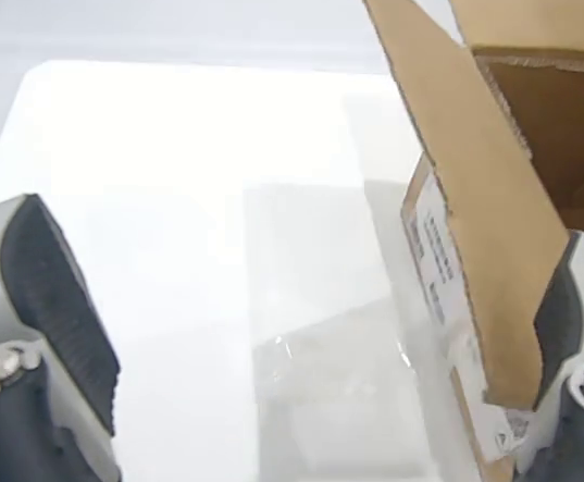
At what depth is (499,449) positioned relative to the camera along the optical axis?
297 mm

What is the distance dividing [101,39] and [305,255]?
147.9 centimetres

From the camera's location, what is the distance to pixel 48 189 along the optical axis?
1.351ft

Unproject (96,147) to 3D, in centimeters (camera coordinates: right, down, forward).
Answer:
(-16.8, -8.1, 44.4)

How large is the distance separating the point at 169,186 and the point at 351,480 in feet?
0.851

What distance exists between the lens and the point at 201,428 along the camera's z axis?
32.2cm

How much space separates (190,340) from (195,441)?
0.066 meters

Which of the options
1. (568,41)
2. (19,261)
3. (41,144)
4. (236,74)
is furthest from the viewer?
(236,74)

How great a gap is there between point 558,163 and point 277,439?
0.298 metres

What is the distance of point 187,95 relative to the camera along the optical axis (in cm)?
49.6

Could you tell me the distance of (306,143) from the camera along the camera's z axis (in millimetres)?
477

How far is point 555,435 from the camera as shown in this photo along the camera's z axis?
83mm

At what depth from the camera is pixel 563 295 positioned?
0.107m

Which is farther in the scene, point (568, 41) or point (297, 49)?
point (297, 49)

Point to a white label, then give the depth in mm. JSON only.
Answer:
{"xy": [436, 255], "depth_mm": 369}

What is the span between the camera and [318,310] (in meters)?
0.380

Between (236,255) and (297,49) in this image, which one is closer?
(236,255)

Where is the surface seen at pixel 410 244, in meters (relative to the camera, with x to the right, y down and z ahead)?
(0.097, 0.003, 0.422)
